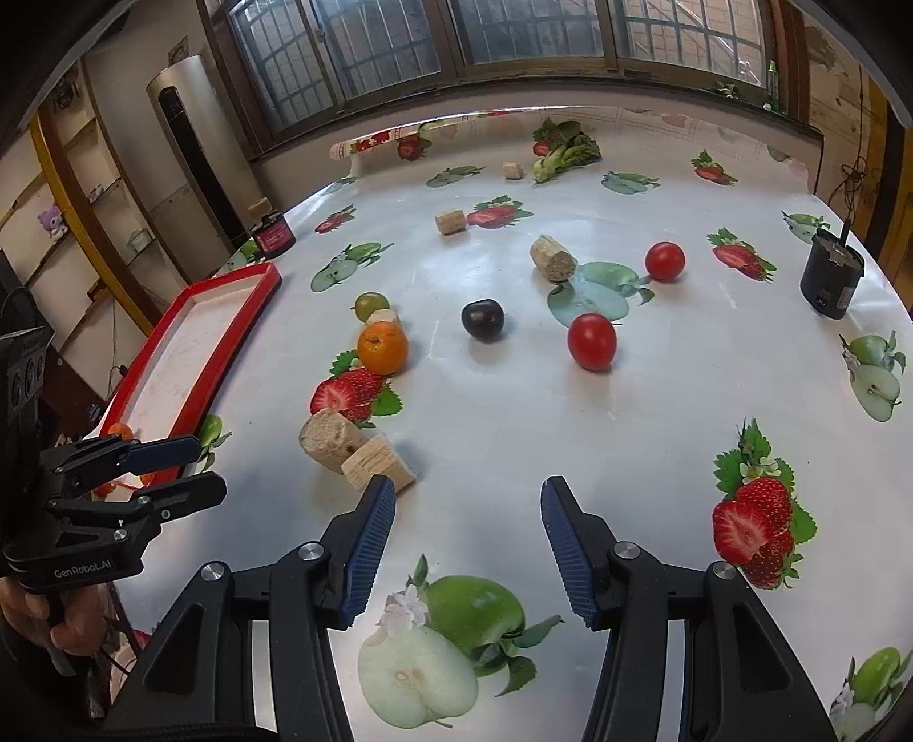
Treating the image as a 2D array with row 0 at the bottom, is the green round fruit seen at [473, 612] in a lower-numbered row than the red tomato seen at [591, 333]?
Yes
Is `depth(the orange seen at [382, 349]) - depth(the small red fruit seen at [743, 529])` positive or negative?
Positive
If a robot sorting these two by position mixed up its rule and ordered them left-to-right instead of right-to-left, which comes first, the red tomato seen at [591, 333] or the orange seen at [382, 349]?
The orange
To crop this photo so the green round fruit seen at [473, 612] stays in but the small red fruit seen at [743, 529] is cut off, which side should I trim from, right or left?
Right
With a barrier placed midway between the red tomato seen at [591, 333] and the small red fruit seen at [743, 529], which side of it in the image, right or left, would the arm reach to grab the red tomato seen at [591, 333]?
Left
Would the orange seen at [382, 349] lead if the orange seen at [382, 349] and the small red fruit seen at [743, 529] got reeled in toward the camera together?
No
